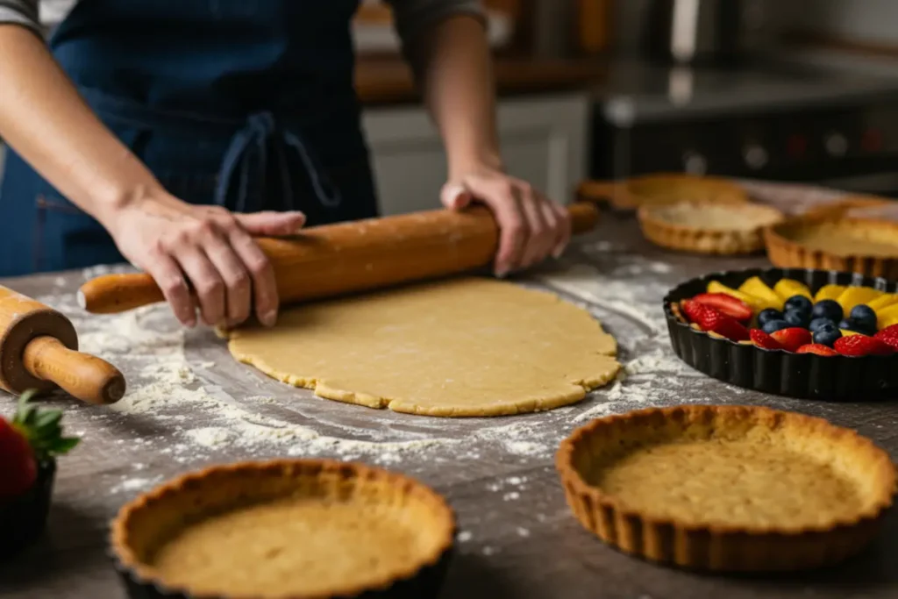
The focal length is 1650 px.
Question: Would you mind estimating how wide the apron tie knot at 257,165 is?
Answer: 0.10 meters.

Question: So how long's the empty tart shell at 662,190?
Answer: 0.17 meters.

Question: The wooden rolling pin at 351,257, length end to end?
Answer: 0.42 meters.

